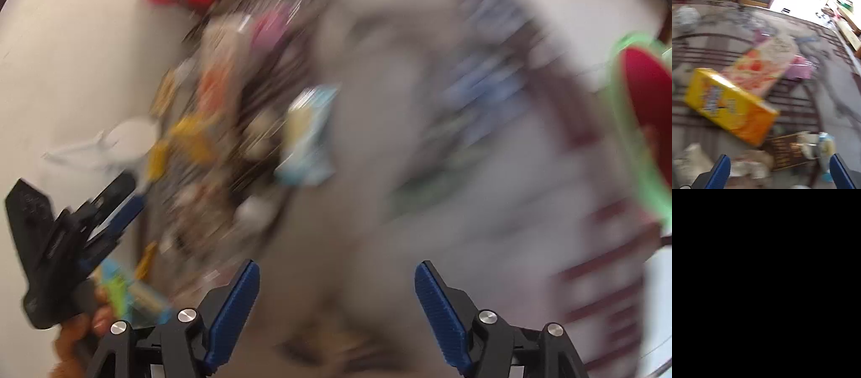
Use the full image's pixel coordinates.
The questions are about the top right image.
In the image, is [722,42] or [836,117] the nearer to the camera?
[836,117]

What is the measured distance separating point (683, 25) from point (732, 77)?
0.210m

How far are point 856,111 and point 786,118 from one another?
20.8 cm

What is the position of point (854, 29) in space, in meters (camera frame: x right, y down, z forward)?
(1.509, -1.195, 2.432)

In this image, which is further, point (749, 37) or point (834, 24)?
point (834, 24)

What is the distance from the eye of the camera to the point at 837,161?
0.304ft

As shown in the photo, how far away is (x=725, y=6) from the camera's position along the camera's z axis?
496 millimetres

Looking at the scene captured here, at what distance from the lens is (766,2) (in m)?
1.880

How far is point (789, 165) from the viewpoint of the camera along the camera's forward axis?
0.213m

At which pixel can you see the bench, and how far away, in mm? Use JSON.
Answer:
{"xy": [834, 96], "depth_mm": 372}

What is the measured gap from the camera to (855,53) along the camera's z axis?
2359mm

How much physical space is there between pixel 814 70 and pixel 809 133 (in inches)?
7.23

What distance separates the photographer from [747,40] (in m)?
0.400

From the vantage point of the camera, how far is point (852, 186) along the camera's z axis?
0.068 meters

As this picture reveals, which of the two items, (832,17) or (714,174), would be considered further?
(832,17)

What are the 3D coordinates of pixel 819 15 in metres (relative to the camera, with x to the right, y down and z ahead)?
(1.042, -1.640, 2.942)

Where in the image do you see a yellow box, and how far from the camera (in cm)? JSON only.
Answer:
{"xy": [729, 106], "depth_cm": 21.7}

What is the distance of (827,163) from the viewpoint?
247 millimetres

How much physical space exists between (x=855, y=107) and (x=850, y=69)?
0.172m
